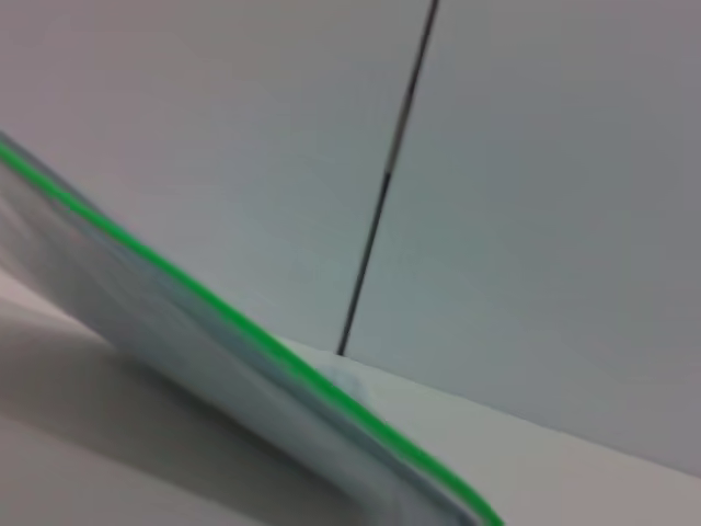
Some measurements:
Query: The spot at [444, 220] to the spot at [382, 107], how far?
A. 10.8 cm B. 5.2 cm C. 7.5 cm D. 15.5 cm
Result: C
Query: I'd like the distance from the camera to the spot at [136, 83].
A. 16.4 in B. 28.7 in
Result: A
